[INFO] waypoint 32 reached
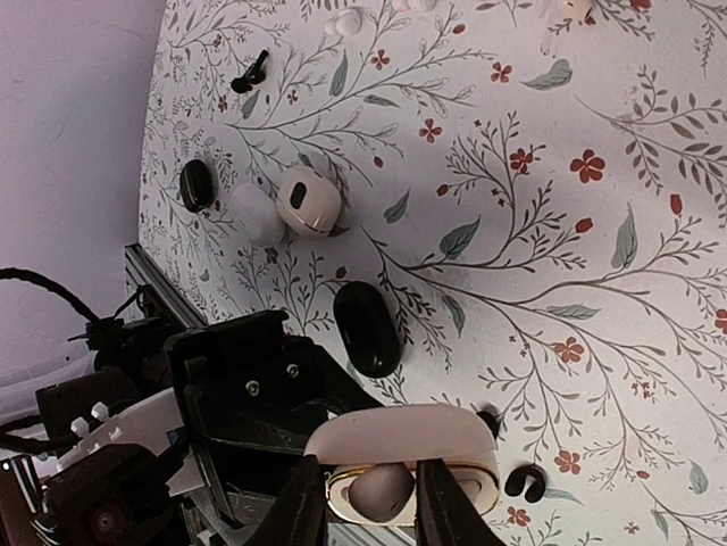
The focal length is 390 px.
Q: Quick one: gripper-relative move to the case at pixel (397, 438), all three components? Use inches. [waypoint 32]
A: right 0.3 inches / up 0.3 inches / forward 0.2 inches
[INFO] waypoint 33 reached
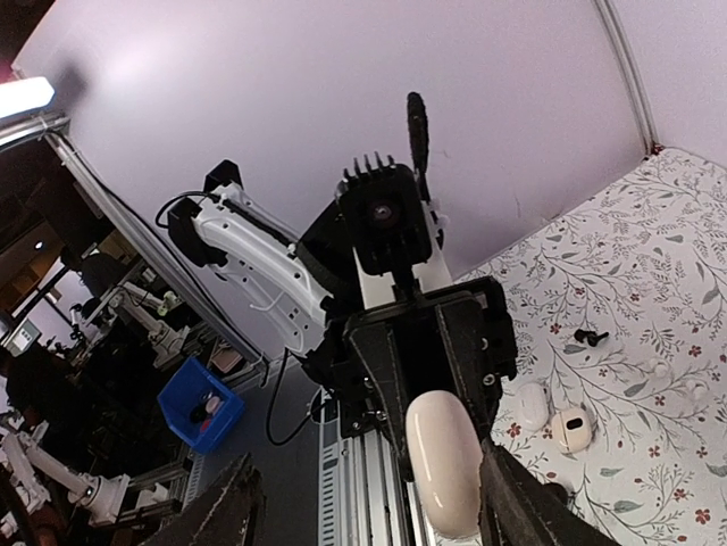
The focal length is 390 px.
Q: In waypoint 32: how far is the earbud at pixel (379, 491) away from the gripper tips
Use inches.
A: about 0.3 inches
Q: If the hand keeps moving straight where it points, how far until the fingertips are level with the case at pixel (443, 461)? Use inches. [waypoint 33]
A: about 0.4 inches
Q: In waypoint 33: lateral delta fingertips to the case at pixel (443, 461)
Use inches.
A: right 0.9 inches
